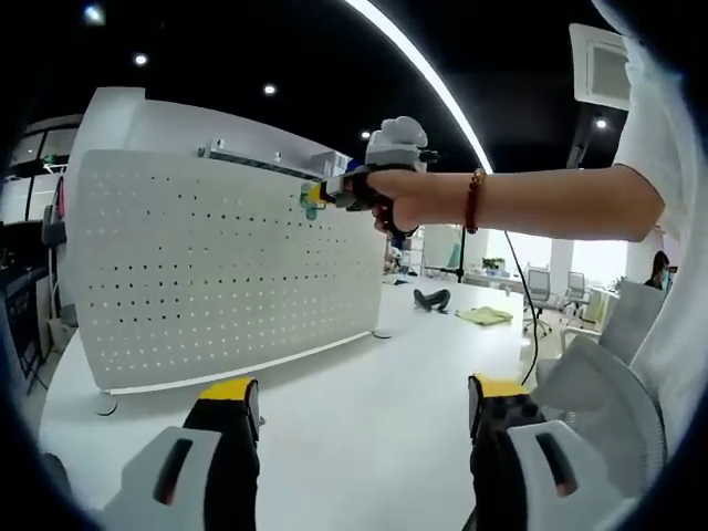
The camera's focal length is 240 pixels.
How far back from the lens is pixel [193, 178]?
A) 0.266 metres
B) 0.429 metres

A

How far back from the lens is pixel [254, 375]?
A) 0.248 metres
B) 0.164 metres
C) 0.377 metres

C

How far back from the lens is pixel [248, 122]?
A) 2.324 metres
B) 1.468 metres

A

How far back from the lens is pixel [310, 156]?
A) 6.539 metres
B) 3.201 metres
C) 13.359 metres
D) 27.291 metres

B

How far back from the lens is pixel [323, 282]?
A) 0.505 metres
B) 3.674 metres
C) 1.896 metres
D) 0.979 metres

A

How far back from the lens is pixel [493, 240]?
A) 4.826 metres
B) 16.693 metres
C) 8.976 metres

A

